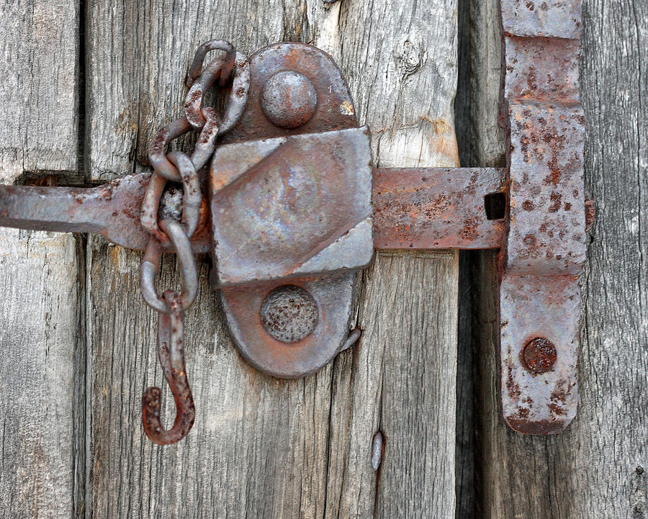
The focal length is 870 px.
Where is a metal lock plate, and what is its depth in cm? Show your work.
Pixel: (291, 213)
Edge pixels: (283, 374), (297, 43)
Size in the image = sqrt((297 - 283)^2 + (374 - 43)^2) = 331 px
True size ≈ 16.7 cm
Distance from the camera = focal length * true size / size in the image = 870 * 16.7 / 331 = 43.9 cm
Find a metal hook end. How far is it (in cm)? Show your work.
Pixel: (172, 376)
Edge pixels: (166, 444), (175, 291)
Size in the image = sqrt((175 - 166)^2 + (444 - 291)^2) = 153 px
True size ≈ 6.9 cm
Distance from the camera = focal length * true size / size in the image = 870 * 6.9 / 153 = 39.2 cm
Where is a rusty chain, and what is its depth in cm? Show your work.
Pixel: (183, 222)
Edge pixels: (154, 440), (209, 43)
Size in the image = sqrt((209 - 154)^2 + (440 - 43)^2) = 401 px
True size ≈ 19.0 cm
Distance from the camera = focal length * true size / size in the image = 870 * 19.0 / 401 = 41.2 cm
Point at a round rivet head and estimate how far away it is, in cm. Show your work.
Pixel: (289, 99)
Edge pixels: (281, 71), (297, 127)
Size in the image = sqrt((297 - 281)^2 + (127 - 71)^2) = 58 px
True size ≈ 2.9 cm
Distance from the camera = focal length * true size / size in the image = 870 * 2.9 / 58 = 43.5 cm
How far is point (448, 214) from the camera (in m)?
0.457
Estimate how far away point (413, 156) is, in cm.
47.5
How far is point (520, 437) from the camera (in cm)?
48.2
